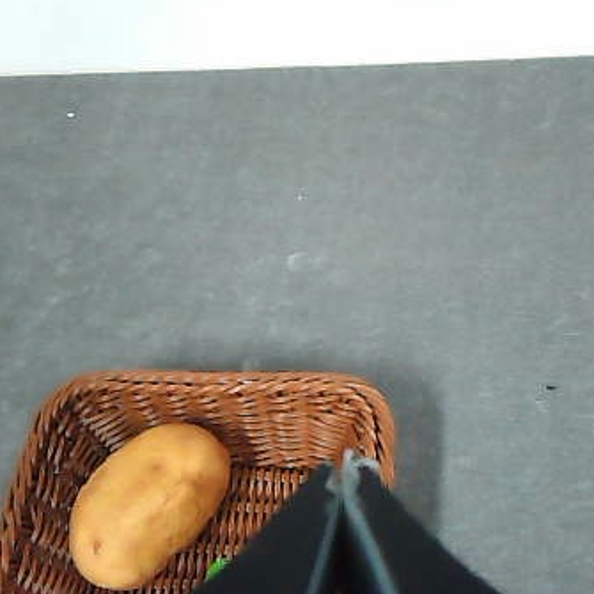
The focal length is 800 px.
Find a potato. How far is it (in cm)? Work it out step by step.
Position in the image: (149, 502)
Endpoints: (78, 573), (215, 436)
Size in pixels = sqrt((215 - 78)**2 + (573 - 436)**2) = 194 px
Physical size ~ 9.2 cm
Depth = focal length * physical size / size in pixels = 800 * 9.2 / 194 = 37.9 cm
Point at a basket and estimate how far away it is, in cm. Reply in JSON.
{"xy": [282, 408], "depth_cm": 42.3}
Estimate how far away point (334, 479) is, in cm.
11.8
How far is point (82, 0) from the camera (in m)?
0.61
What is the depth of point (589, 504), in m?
0.43
